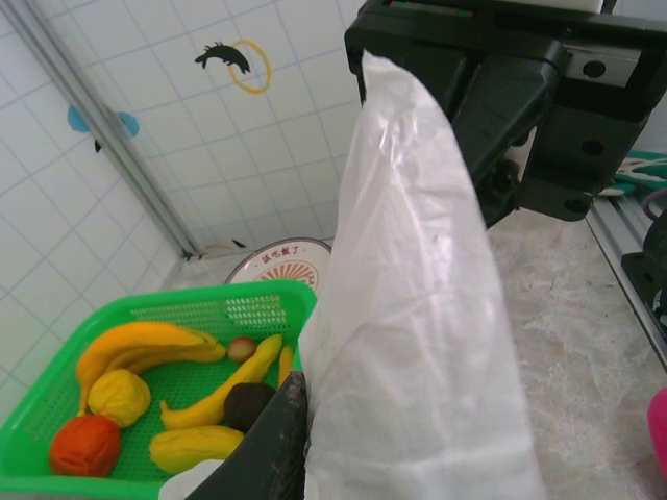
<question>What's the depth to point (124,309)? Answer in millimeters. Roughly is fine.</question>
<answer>601 millimeters</answer>
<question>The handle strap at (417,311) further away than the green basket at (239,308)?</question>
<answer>Nope</answer>
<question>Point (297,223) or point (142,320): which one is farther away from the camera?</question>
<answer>Point (297,223)</answer>
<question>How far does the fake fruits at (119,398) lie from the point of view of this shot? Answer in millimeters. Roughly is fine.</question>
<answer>515 millimeters</answer>
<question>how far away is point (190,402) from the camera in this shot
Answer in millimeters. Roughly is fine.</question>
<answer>538 millimeters</answer>
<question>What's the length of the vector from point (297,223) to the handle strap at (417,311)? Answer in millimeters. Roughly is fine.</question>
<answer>760 millimeters</answer>
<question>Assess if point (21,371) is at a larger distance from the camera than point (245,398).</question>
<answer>Yep</answer>
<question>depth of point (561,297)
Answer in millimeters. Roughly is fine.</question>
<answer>496 millimeters</answer>
